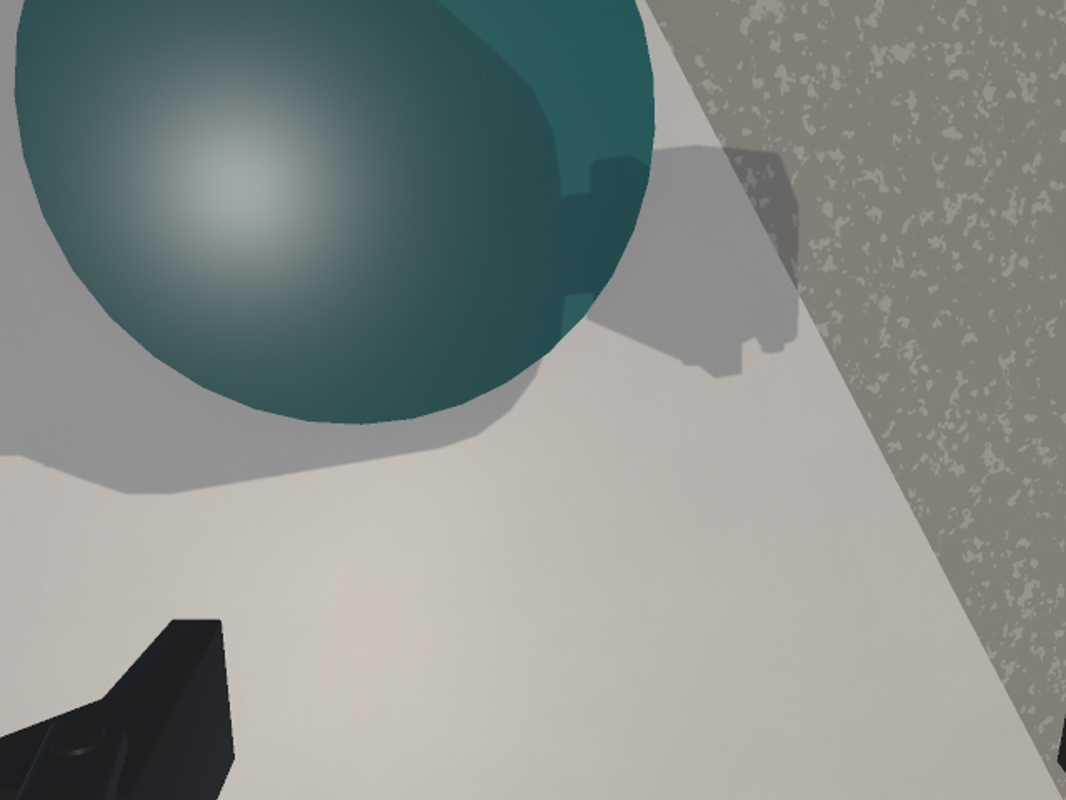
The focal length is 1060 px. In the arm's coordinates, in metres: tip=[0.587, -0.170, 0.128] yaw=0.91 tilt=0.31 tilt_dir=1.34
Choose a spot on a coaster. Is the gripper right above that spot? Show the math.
Coaster: pixel (338, 184)
Spot straight below the gripper: (491, 514)
Offset right in the image ≈ -0.026 m
Offset up in the image ≈ 0.058 m
Image right, in the arm's axes = (cos(yaw), sin(yaw)) = (cos(0.91), sin(0.91)) = (0.614, 0.790)
Image up, in the arm's axes = (-sin(yaw), cos(yaw)) = (-0.790, 0.614)
Move = offset right × image right + offset up × image up = -0.026 × (0.614, 0.790) + 0.058 × (-0.790, 0.614) = (-0.062, 0.015) m
New position = tip + move = (0.587, -0.170) + (-0.062, 0.015) = (0.525, -0.155) m
Distance to move = √((-0.062)² + 0.015²) = 0.064 m
Lined up (within 0.02 m)? 0.064 ≥ 0.02, so no
